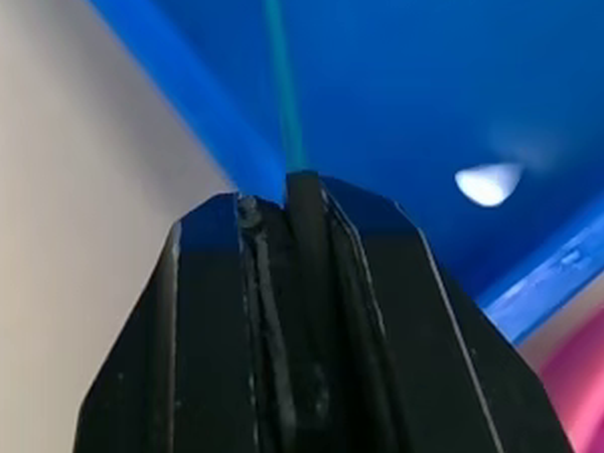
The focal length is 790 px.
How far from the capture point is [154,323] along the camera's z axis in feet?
0.219

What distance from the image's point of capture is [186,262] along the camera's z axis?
0.230 feet

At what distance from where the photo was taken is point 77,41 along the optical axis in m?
0.229

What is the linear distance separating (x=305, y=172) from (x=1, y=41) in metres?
0.180

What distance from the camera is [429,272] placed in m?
0.071

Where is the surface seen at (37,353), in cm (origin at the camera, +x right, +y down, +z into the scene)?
(-7.3, 3.5, 21.5)

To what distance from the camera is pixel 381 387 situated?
0.063 metres

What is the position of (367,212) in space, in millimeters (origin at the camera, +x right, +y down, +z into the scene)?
(6, -1, 78)

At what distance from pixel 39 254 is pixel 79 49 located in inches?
2.45

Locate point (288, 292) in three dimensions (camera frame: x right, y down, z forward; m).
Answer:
(-0.001, 0.006, 0.071)

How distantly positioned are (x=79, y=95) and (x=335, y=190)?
0.162m

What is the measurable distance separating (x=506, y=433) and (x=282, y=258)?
0.080 ft

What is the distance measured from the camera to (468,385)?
63 mm

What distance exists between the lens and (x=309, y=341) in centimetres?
6.8

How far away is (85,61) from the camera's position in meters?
0.228

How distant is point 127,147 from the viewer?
22.2cm
